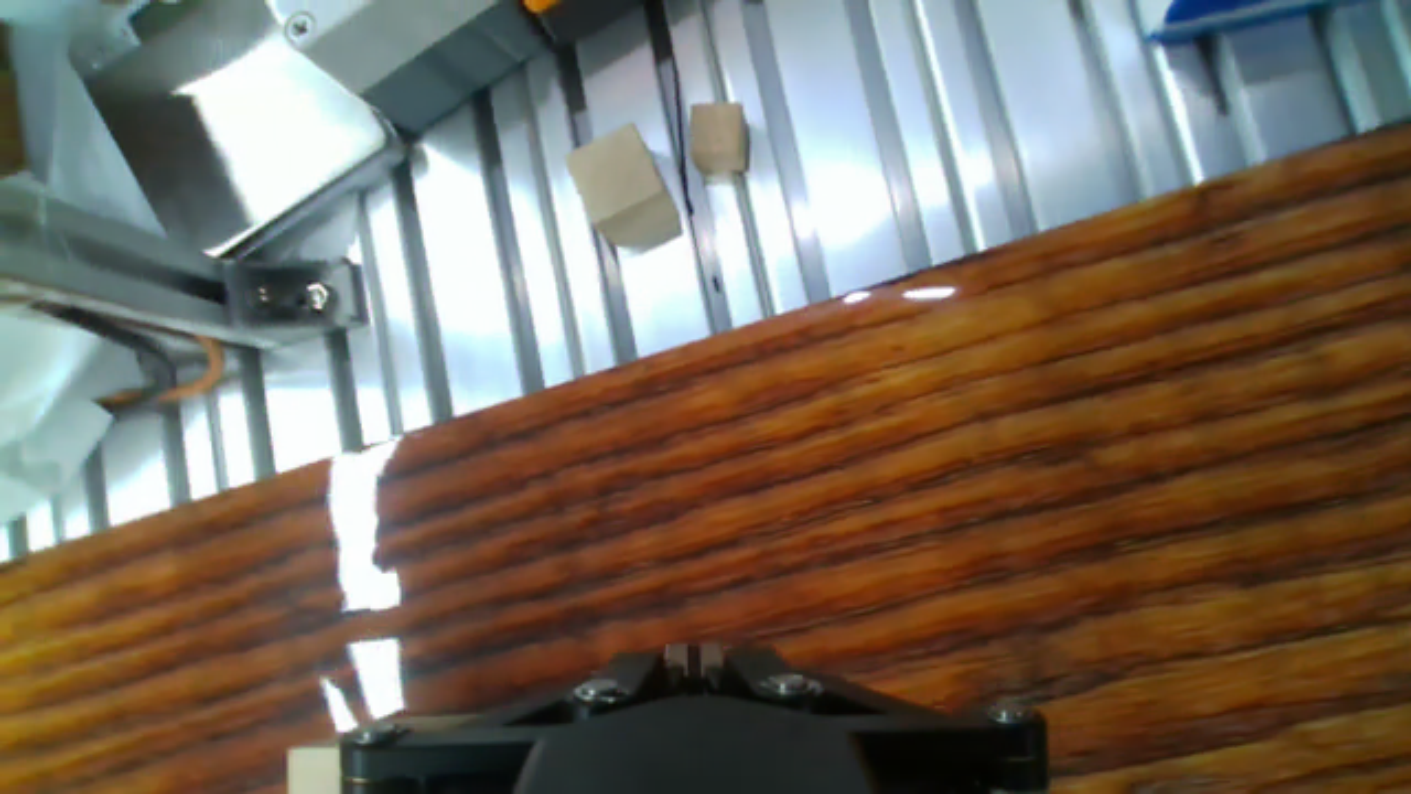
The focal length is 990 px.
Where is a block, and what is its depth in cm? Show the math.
Position in the image: (633, 217)
Opposite edges: (598, 139), (649, 246)
Apparent span = √((649 - 598)² + (246 - 139)²) = 119 px
Actual span ≈ 4.6 cm
Depth = focal length · actual span / apparent span = 990 · 4.6 / 119 = 38.3 cm
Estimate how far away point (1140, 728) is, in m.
0.349
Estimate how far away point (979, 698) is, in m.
0.359
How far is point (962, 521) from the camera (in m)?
0.366
